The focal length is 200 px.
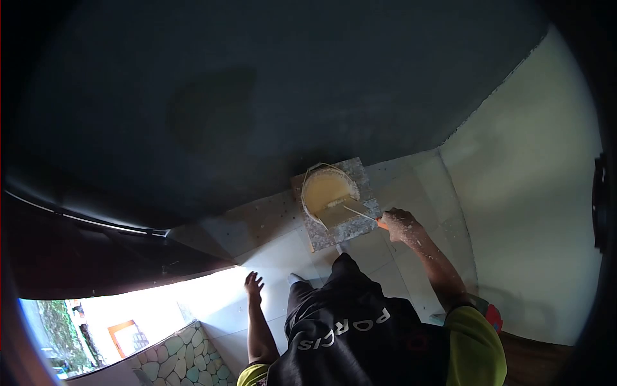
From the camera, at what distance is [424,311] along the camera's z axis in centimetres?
134.1

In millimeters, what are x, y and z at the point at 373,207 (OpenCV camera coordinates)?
(406, 24, 1121)

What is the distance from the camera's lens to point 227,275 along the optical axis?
1.387 meters

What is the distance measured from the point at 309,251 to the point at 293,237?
166 mm

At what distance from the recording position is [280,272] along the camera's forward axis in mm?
1462

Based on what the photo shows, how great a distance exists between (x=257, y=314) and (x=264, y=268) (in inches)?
37.60

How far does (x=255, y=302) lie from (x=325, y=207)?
1.836ft

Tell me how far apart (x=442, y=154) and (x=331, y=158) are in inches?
50.99

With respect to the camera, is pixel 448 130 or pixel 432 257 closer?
pixel 432 257

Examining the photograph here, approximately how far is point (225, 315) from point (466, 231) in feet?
7.872

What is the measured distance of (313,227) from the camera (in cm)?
110.2

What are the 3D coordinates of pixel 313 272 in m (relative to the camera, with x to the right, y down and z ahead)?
(0.069, 0.532, 1.460)

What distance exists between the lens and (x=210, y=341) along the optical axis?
1.310m

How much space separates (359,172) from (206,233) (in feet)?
4.221

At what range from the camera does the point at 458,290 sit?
1.026ft

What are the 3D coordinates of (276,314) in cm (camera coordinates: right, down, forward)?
(-22.8, 88.5, 138.9)

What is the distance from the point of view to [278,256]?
1.503m

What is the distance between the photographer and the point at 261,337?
1.491 ft

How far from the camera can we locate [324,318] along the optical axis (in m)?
0.400
